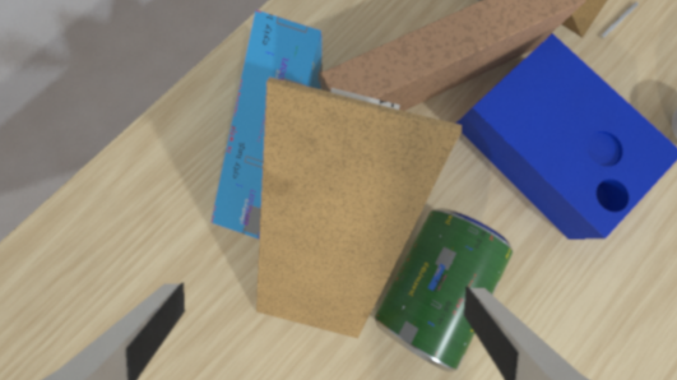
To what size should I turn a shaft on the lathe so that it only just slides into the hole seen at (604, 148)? 1.3 inches
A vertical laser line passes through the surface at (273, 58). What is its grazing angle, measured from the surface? 59 degrees
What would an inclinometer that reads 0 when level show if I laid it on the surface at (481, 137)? 90 degrees
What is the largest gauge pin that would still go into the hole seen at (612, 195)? 1.1 inches
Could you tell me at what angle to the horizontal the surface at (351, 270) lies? 55 degrees
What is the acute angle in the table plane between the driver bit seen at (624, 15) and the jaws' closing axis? 44 degrees
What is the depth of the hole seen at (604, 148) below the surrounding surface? 0.2 inches
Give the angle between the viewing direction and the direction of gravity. 8 degrees
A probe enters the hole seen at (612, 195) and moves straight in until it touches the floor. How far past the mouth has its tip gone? 1.0 inches
